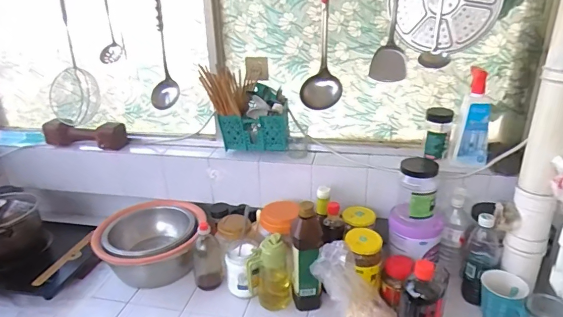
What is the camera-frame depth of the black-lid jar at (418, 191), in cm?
94.3
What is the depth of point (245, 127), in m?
1.04
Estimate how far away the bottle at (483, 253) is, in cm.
91.3
